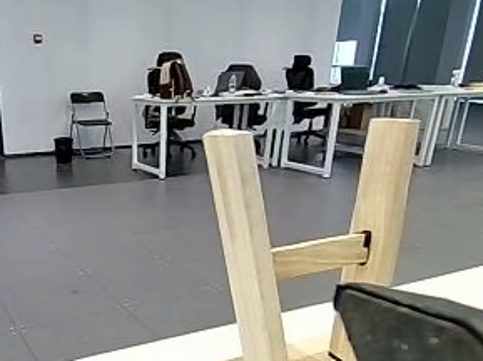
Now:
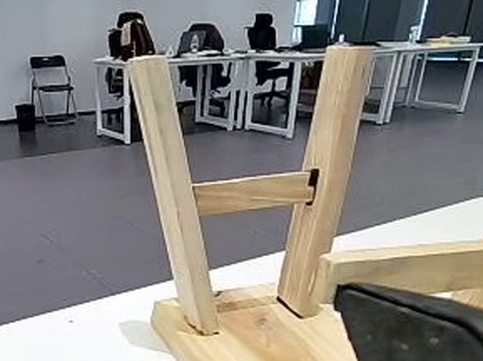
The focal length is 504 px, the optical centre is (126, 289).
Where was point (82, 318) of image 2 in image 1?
out of view
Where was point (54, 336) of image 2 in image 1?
out of view
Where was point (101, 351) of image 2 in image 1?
out of view
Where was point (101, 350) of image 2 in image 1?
out of view
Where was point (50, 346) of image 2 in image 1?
out of view
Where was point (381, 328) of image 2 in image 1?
on the gripper
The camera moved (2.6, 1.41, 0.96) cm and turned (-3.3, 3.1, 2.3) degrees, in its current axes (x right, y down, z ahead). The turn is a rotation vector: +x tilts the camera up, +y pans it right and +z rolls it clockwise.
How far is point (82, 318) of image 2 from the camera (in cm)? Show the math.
Match in image 1: out of view, so can't triangulate
Estimated depth ≈ 50.5 cm
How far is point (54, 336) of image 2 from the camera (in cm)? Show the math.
Match in image 1: out of view, so can't triangulate
Estimated depth ≈ 47.5 cm
